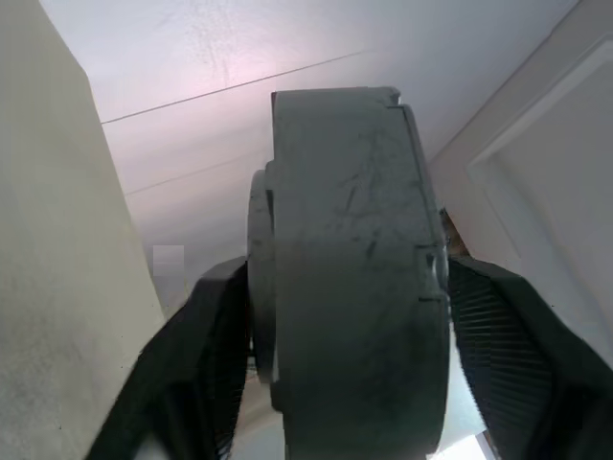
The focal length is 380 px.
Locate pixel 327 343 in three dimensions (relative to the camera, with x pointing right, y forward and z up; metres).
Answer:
(0.003, 0.074, -0.022)

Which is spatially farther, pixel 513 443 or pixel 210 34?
pixel 210 34

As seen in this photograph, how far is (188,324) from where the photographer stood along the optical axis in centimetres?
7.2

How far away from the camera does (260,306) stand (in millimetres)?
84

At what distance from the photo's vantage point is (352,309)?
7.6 cm

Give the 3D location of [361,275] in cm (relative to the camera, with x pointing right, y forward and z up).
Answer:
(1.0, 7.8, -0.9)

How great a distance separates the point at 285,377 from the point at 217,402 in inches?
0.54

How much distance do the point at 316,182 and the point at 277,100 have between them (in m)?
0.032

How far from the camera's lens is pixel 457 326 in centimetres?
9.8

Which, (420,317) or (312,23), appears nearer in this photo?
(420,317)

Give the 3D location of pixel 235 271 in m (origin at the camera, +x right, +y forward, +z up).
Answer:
(-0.018, 0.091, -0.009)

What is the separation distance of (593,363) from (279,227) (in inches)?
2.37

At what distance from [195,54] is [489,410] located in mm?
917

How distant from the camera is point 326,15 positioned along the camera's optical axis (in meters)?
0.843

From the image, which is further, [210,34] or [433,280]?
[210,34]

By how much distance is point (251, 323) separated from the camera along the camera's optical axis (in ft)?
0.284

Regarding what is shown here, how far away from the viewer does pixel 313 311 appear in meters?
0.075

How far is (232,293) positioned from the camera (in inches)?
3.38

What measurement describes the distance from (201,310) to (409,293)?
1.66 inches

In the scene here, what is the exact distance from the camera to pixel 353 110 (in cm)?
10.0

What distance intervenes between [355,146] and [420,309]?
42 mm
